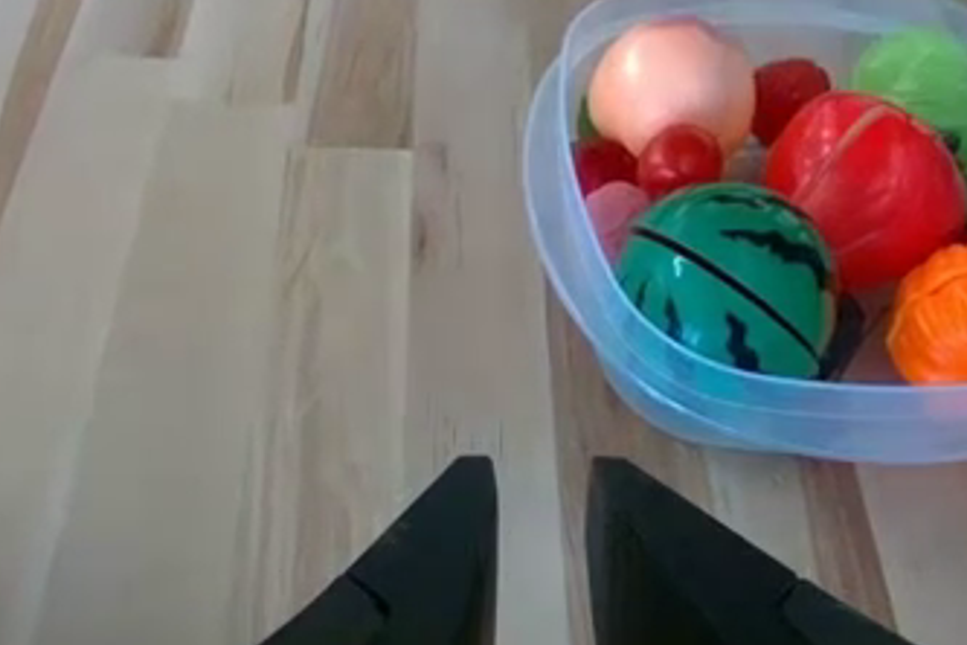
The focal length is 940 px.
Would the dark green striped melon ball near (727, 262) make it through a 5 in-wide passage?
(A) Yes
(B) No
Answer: (A)
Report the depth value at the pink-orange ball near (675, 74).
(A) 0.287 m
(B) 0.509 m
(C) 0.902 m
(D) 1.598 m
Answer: (A)
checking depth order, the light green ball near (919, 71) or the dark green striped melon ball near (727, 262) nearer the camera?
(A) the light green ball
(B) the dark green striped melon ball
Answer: (B)
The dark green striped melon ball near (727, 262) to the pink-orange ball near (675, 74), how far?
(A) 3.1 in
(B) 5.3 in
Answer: (A)
